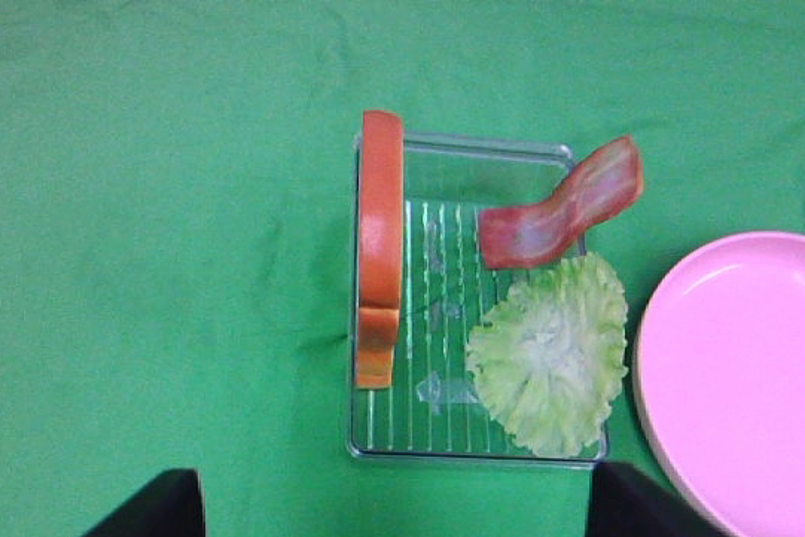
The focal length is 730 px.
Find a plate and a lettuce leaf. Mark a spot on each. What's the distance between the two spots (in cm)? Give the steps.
Plate: pixel (755, 345), depth: about 46.0 cm
Lettuce leaf: pixel (546, 350), depth: about 42.7 cm
Difference in the image plane: about 13.6 cm
Depth difference = 46.0 - 42.7 = 3.3 cm
Distance = sqrt(difference in the image plane^2 + depth difference^2) = sqrt(13.6^2 + 3.3^2) = 14.0 cm
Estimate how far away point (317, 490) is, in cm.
39.2
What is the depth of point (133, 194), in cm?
44.0
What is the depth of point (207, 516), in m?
0.38
